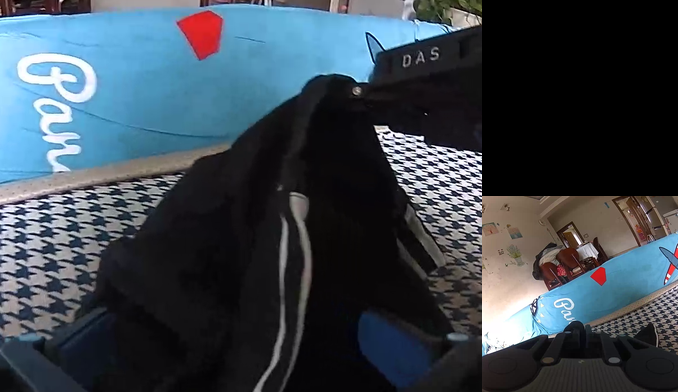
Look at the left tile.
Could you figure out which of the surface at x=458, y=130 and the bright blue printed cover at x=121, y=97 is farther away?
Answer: bright blue printed cover at x=121, y=97
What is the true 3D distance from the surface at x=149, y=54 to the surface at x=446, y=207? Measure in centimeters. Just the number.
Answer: 37.3
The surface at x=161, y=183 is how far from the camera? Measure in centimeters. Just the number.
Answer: 42.5
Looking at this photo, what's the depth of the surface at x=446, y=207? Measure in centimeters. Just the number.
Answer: 43.6
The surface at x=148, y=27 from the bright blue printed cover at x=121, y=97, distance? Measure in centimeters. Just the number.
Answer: 8.6
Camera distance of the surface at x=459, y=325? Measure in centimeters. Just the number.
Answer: 29.1
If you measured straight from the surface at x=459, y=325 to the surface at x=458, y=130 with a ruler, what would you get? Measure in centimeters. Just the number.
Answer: 17.9
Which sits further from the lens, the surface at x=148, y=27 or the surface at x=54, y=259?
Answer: surface at x=148, y=27
